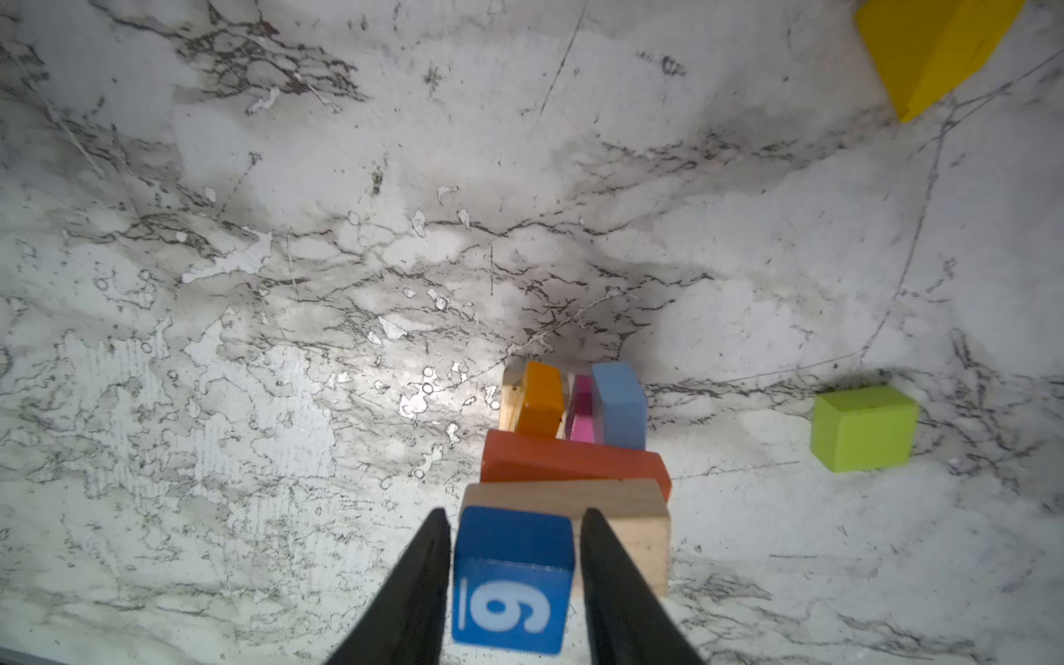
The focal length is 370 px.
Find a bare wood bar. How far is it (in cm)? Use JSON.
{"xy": [628, 518], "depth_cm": 10.1}
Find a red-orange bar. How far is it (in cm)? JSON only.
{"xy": [575, 460], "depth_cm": 11.9}
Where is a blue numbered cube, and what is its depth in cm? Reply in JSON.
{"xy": [513, 575], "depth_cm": 9.0}
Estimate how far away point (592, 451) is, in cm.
12.4
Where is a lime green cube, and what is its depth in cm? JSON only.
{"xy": [860, 428], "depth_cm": 15.5}
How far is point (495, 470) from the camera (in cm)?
11.7
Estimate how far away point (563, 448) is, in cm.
12.4
